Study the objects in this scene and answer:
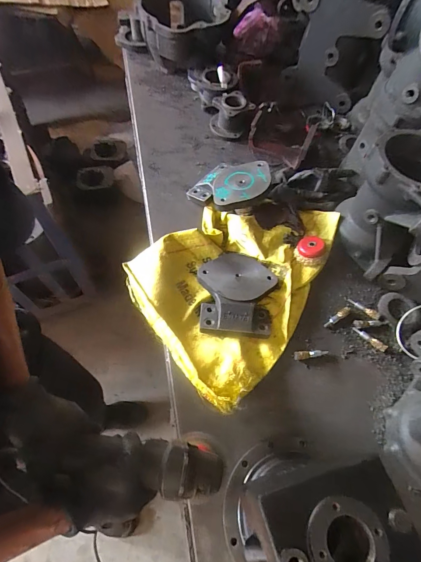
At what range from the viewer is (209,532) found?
18.24 inches

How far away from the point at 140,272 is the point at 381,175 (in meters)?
0.493

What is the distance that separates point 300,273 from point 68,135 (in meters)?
1.668

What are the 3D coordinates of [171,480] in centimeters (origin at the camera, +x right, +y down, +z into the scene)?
(-5.0, 25.6, 37.8)

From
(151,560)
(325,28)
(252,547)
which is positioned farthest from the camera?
(151,560)

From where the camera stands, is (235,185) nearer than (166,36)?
Yes

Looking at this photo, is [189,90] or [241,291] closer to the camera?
[241,291]

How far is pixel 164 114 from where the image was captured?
1004mm

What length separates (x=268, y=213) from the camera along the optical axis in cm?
79.1

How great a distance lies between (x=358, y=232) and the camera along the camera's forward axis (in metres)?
0.708

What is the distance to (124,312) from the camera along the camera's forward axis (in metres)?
1.328

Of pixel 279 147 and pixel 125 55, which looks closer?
pixel 279 147

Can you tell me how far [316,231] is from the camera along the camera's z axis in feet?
2.477

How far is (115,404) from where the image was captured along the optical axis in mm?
1160

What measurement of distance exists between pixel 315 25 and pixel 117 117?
1.202 meters

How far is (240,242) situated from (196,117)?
0.472 m

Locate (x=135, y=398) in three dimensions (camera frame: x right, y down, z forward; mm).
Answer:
(-295, 466, 1181)

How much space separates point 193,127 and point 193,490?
2.978ft

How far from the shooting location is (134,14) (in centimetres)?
106.6

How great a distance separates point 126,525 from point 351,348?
0.944m

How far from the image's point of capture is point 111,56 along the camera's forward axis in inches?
71.56

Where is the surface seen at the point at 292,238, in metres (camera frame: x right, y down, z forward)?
(0.196, -0.098, 0.758)

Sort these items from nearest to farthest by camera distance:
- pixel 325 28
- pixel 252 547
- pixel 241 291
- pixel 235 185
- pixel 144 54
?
pixel 252 547
pixel 241 291
pixel 235 185
pixel 325 28
pixel 144 54
